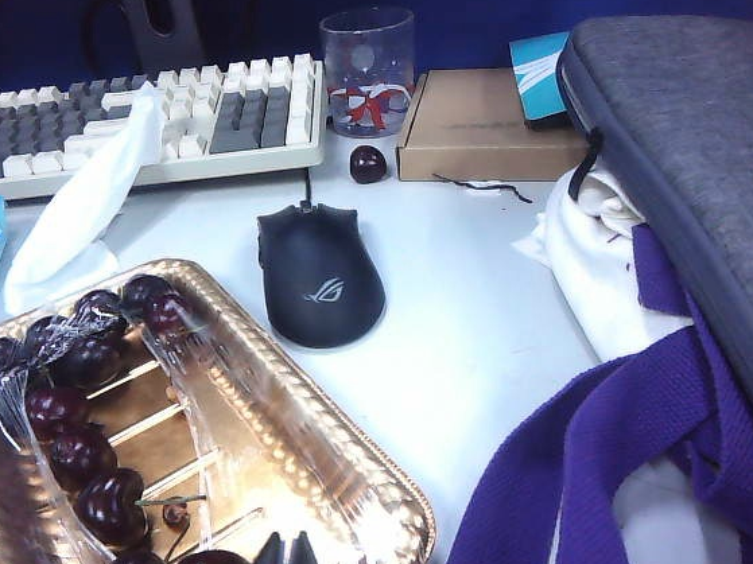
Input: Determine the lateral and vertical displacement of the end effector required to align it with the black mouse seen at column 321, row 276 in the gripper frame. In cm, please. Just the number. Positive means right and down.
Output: [-0.8, 7.9]
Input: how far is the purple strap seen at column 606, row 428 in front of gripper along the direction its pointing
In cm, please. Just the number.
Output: 9.7
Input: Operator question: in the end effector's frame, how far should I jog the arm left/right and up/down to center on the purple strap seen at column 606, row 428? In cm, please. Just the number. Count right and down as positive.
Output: [9.8, 7.1]
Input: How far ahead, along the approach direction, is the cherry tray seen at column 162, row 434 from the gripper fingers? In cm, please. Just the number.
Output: 14.1
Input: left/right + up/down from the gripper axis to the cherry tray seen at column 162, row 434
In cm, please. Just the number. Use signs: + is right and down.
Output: [-7.7, 12.1]
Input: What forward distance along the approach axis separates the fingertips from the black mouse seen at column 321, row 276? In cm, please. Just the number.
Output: 21.3
